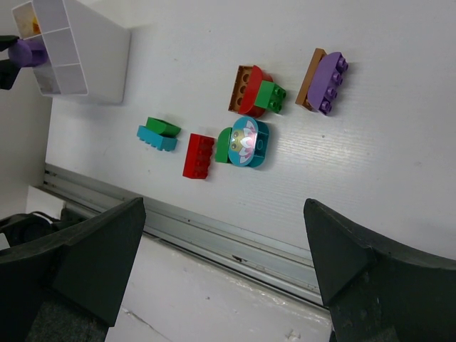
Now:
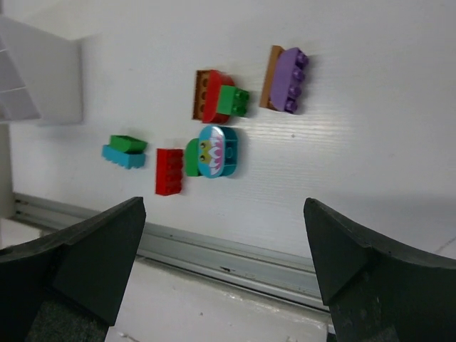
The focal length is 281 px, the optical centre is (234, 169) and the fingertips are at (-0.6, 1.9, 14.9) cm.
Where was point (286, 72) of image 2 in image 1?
[326, 75]
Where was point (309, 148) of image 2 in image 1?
[337, 149]
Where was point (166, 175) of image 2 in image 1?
[195, 160]
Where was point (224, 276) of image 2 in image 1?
[235, 265]
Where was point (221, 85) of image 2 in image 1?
[261, 81]
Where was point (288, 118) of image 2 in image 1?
[320, 119]
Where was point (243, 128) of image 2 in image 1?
[276, 124]
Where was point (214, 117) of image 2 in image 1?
[250, 110]
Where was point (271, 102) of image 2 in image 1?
[307, 101]
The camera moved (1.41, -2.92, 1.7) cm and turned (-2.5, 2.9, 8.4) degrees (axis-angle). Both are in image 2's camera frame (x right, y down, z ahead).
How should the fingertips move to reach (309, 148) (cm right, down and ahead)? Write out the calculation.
Same point in image 1: (337, 149)
Lens distortion: small
Without the rotation = (337, 149) rotated by (2.5, -2.9, -8.4) degrees = (317, 123)
Parallax in y = 123 - 148 = -25 px
Pixels from centre = 123 - 169 = -46 px
Depth = (focal length * move down - pixels from centre * move ahead) / parallax = (281 * (-2.92) - (-46) * 1.7) / (-25) = (-820.52 - (-78.2)) / (-25) = -742.32 / (-25) = 29.7 cm
Right of the camera = (x - centre x) * depth / focal length = (309 - 234) * 29.7 / 281 = 7.9 cm
Down from the camera = (y - centre y) * depth / focal length = (148 - 169) * 29.7 / 281 = -2.2 cm
Offset = (right, down, depth) - fingertips = (7.9, -2.2, 29.7) - (-0.6, 1.9, 14.9) = (8.5, -4.1, 14.8) cm
Is that point where the fingertips would close? no
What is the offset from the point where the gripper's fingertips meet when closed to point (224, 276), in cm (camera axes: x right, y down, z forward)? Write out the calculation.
Same point in image 1: (235, 265)
Lens distortion: small
Without the rotation = (235, 265) rotated by (2.5, -2.9, -8.4) degrees = (234, 251)
Parallax in y = 251 - 276 = -25 px
Pixels from centre = 251 - 169 = 82 px
Depth = (focal length * move down - pixels from centre * move ahead) / parallax = (281 * (-2.92) - 82 * 1.7) / (-25) = (-820.52 - 139.4) / (-25) = -959.92 / (-25) = 38.4 cm
Right of the camera ≈ -1.4 cm
Down from the camera ≈ 14.8 cm
Offset = (right, down, depth) - fingertips = (-1.4, 14.8, 38.4) - (-0.6, 1.9, 14.9) = (-0.8, 12.9, 23.5) cm
Is that point where the fingertips would close? no
